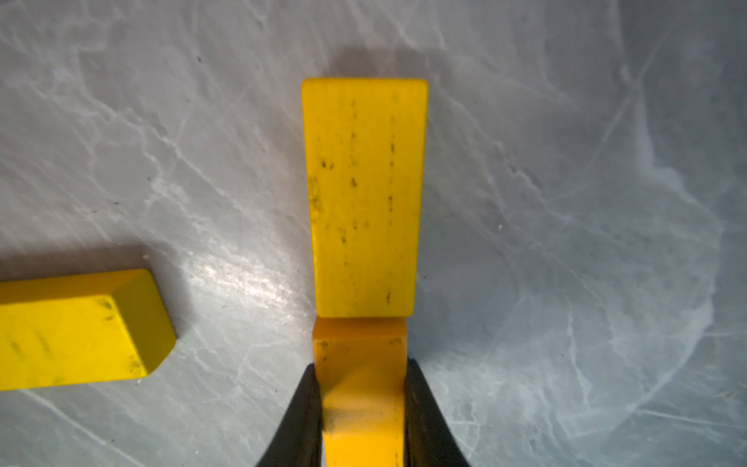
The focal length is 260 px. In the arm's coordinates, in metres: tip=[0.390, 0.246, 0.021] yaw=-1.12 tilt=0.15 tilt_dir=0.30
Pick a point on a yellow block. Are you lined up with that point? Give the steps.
Yellow block: at (86, 328)
Going straight down, the gripper lands at: (367, 377)
Offset right in the picture ~ -0.082 m
Offset up in the picture ~ 0.028 m
Picture right, in the arm's axes = (cos(yaw), sin(yaw)) = (cos(-1.12), sin(-1.12)) = (0.436, -0.900)
Picture up, in the arm's axes = (-sin(yaw), cos(yaw)) = (0.900, 0.436)
Move = offset right * picture right + offset up * picture up = -0.082 * (0.436, -0.900) + 0.028 * (0.900, 0.436) = (-0.011, 0.086) m
Target = tip + move = (0.390, 0.246) + (-0.011, 0.086) = (0.379, 0.332) m
Distance to move = sqrt((-0.011)**2 + 0.086**2) = 0.087 m
Lined up (within 0.02 m)? 0.087 >= 0.02, so no
